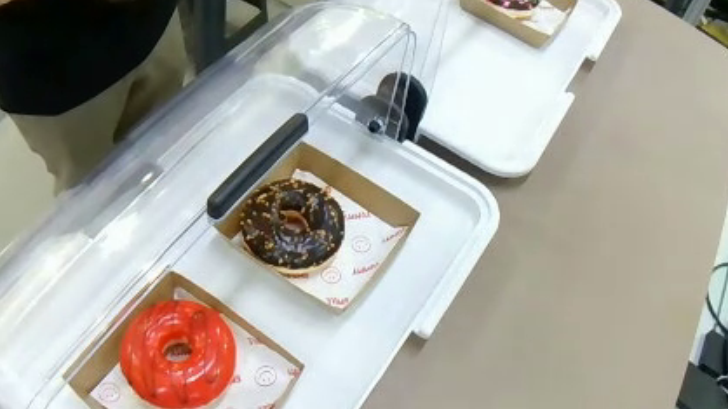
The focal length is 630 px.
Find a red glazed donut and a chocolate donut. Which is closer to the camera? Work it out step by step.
Red glazed donut: pixel (180, 343), depth ≈ 47.7 cm
Chocolate donut: pixel (291, 221), depth ≈ 55.2 cm
Compare the depths: 47.7 < 55.2
Closer to the camera: red glazed donut
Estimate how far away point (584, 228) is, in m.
0.65
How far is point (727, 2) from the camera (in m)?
2.47
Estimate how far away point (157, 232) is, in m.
0.34
